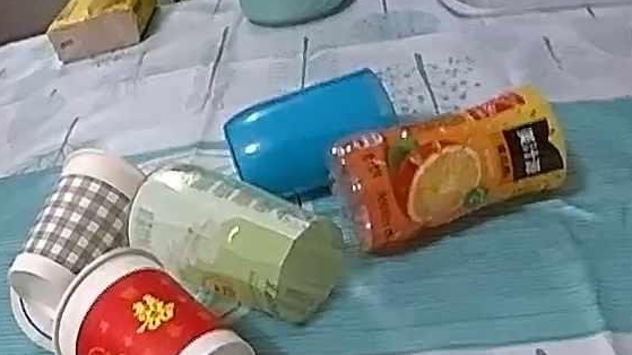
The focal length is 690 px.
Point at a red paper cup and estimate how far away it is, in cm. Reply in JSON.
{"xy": [157, 341], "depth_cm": 29.1}
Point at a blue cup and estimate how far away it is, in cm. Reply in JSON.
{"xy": [304, 138], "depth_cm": 40.7}
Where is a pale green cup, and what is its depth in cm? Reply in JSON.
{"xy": [242, 245], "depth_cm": 33.6}
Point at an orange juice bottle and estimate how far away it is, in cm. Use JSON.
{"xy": [451, 178], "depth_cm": 35.2}
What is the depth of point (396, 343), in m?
0.335
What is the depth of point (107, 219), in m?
0.382
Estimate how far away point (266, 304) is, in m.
0.339
